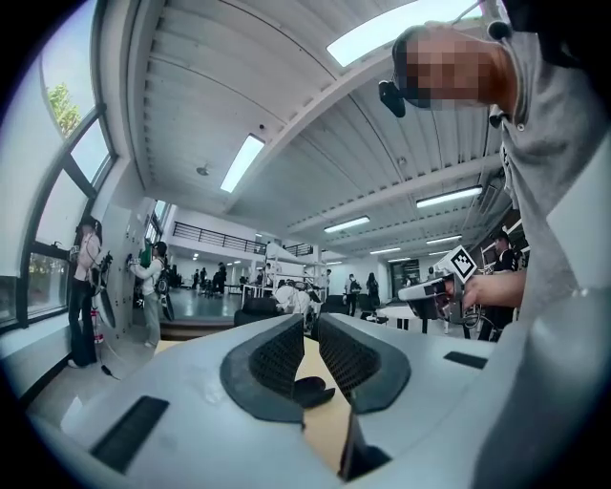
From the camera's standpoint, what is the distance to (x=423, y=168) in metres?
1.801

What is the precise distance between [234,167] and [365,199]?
2381mm

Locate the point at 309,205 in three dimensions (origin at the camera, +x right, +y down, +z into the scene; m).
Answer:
(0.045, -0.871, 3.220)

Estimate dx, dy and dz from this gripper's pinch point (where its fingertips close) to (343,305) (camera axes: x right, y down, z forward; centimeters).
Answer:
(51.2, 84.7, 188.9)

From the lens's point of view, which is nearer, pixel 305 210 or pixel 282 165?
pixel 282 165

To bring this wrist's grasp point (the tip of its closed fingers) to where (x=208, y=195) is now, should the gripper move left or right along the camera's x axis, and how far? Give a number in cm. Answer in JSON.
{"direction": "left", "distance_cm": 221.6}

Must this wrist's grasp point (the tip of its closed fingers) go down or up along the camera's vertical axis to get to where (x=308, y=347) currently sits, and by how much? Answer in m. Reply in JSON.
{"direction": "down", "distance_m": 0.644}

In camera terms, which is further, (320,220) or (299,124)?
(320,220)

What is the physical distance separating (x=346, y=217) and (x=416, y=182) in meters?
1.789

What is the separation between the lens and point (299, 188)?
2.640m

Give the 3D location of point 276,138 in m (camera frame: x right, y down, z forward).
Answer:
(-0.385, -1.291, 1.524)

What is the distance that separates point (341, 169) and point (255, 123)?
1.391 m

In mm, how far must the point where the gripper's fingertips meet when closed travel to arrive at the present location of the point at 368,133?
2084

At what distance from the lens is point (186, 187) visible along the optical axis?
241.8 centimetres

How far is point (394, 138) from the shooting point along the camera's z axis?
1.445 meters

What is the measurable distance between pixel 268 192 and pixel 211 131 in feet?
4.984

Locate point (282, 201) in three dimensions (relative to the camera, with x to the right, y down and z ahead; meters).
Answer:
(-0.561, -0.941, 3.057)

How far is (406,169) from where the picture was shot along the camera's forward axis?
1.906 meters

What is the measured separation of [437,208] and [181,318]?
634.3cm

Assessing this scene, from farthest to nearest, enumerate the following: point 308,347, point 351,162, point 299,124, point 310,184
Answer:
point 310,184 > point 351,162 > point 299,124 > point 308,347

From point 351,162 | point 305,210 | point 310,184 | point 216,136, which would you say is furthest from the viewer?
point 305,210

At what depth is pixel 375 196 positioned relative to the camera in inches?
101.67

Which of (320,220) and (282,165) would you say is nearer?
(282,165)

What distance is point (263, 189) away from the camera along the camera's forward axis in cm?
266.4

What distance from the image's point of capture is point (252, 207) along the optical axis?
3.340 m

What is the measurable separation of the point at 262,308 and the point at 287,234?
322.7cm

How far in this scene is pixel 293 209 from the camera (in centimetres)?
340.1
